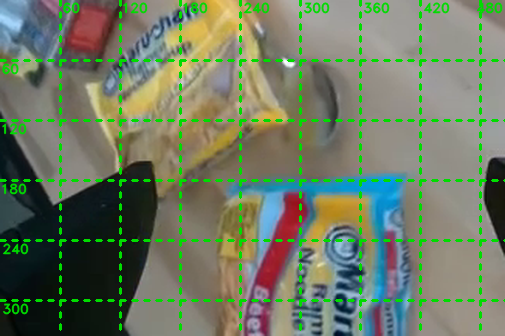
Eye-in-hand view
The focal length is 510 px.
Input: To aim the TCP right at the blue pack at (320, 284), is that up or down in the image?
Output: down
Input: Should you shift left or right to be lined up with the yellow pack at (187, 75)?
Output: left
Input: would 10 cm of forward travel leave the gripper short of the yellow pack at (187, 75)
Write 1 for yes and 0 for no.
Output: 1
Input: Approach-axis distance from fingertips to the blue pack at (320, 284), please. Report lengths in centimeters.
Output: around 9.9 cm
